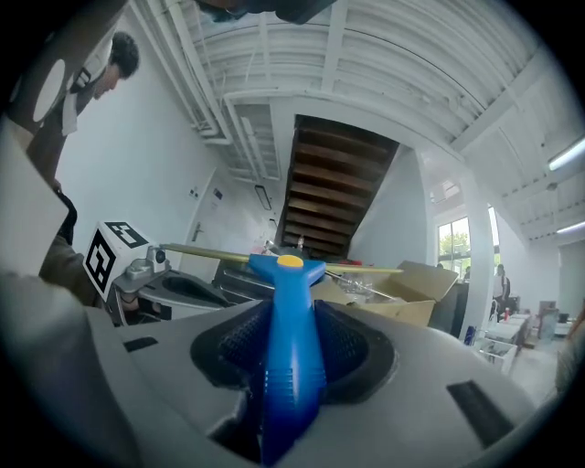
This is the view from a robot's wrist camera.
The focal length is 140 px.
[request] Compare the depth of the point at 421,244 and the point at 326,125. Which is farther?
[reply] the point at 326,125
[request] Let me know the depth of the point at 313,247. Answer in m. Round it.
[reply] around 2.8m
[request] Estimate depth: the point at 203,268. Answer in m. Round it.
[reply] around 2.3m
